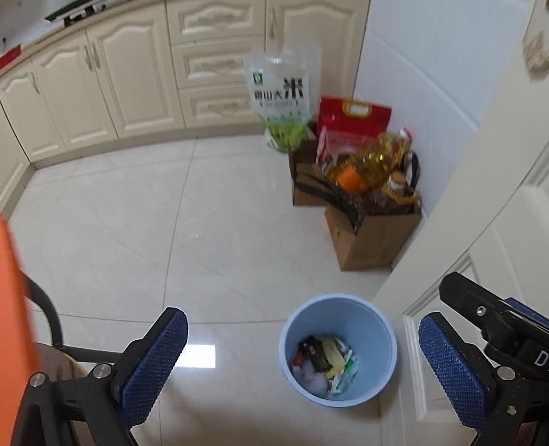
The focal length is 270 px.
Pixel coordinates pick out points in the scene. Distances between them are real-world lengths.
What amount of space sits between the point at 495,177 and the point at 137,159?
150.8 centimetres

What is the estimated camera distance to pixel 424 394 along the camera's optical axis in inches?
16.63

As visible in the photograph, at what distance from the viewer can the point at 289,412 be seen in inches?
25.08

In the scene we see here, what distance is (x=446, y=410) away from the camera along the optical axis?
339 millimetres

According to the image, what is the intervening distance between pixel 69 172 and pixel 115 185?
480mm

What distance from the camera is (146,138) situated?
1356 millimetres

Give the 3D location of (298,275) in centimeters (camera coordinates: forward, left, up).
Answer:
(91.6, -7.9, -17.2)

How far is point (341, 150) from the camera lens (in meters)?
0.935

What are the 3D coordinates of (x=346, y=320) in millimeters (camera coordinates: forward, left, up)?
(649, -174, -239)

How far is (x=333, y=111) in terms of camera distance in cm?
87.5

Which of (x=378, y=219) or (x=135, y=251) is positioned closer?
(x=378, y=219)

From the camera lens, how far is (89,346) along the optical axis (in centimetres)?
74.6

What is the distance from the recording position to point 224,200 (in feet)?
3.743

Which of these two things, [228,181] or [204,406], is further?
[228,181]

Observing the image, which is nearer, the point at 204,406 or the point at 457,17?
the point at 457,17

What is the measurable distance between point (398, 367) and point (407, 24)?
0.950 metres

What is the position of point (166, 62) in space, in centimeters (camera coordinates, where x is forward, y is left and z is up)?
(104.9, 49.7, 71.4)

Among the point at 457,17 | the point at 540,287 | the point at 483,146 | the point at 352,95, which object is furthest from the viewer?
the point at 352,95

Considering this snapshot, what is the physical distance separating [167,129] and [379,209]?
44.35 inches

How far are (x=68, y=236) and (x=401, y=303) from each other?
4.399 feet

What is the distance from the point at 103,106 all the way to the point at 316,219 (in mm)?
1209

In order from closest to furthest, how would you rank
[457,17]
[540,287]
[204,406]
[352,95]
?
[540,287]
[457,17]
[204,406]
[352,95]

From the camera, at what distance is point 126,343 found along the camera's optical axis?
76.5cm
